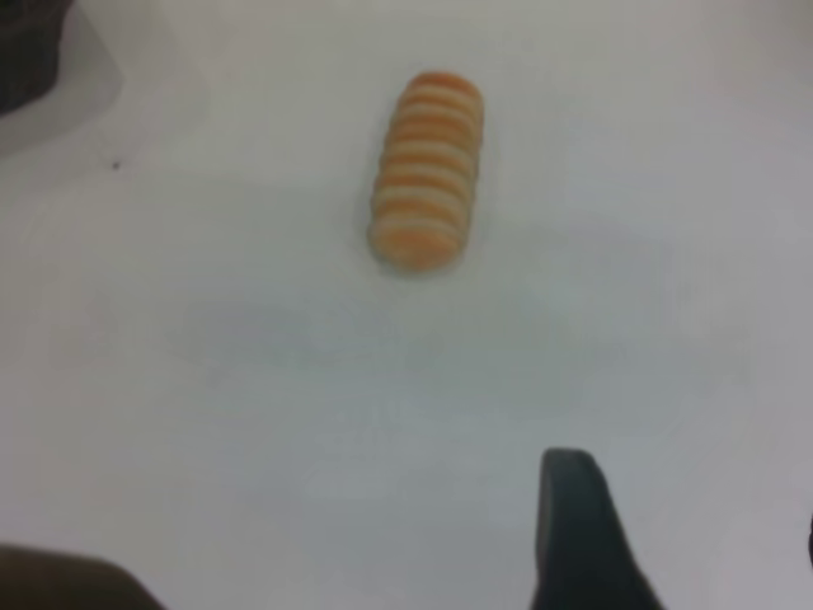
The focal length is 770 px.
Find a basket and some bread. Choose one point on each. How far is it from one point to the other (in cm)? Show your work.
Basket: at (29, 22), depth ≈ 46.2 cm
Bread: at (430, 159), depth ≈ 47.6 cm
Offset across the image ≈ 25.1 cm
Depth offset = 47.6 − 46.2 = 1.4 cm
Total distance = √(offset across the image² + depth offset²) = √(25.1² + 1.4²) = 25.1 cm
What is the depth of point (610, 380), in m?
0.462
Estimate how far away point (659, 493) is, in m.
0.434
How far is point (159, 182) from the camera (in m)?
0.508
